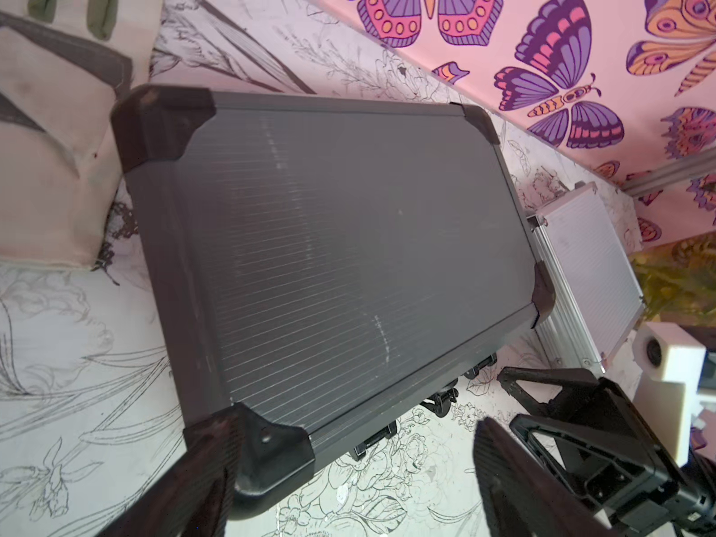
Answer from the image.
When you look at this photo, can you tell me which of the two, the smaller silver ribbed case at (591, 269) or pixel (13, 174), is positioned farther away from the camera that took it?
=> The smaller silver ribbed case at (591, 269).
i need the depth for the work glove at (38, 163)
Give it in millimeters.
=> ~200 mm.
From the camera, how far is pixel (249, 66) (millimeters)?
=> ~296 mm.
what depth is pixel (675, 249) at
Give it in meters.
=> ~0.525 m.
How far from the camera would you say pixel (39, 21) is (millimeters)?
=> ~212 mm.
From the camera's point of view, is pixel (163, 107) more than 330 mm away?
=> Nope.
